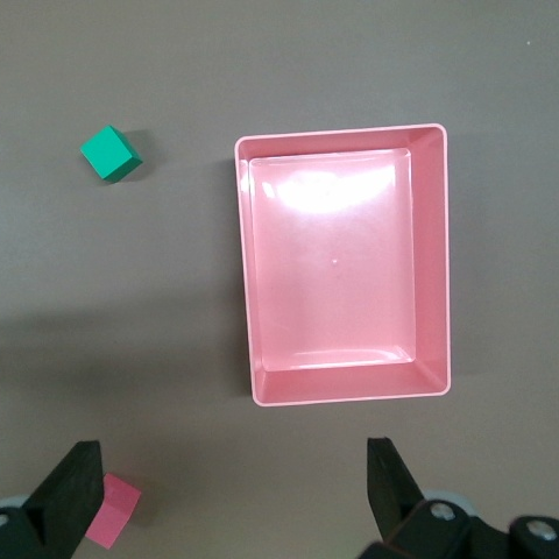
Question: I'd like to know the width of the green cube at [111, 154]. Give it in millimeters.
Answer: It's about 54 mm across.

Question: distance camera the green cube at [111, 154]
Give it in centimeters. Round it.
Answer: It's roughly 56 cm from the lens.

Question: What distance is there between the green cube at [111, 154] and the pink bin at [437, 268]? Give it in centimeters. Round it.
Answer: They're about 43 cm apart.

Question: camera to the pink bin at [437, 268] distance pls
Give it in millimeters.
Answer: The camera is 550 mm from the pink bin at [437, 268].

